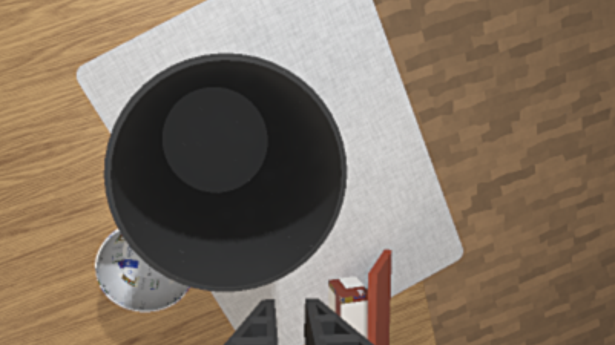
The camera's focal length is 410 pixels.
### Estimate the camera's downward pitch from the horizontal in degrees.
Approximately 72 deg.

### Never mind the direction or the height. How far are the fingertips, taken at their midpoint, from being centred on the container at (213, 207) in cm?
Approximately 3.7 cm.

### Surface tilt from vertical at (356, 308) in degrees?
Approximately 90 deg.

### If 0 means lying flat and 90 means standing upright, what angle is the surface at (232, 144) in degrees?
Approximately 0 deg.

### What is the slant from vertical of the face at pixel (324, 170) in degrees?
Approximately 1 deg.

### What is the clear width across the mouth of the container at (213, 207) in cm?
Approximately 12.5 cm.

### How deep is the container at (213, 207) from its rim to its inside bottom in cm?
Approximately 21.4 cm.

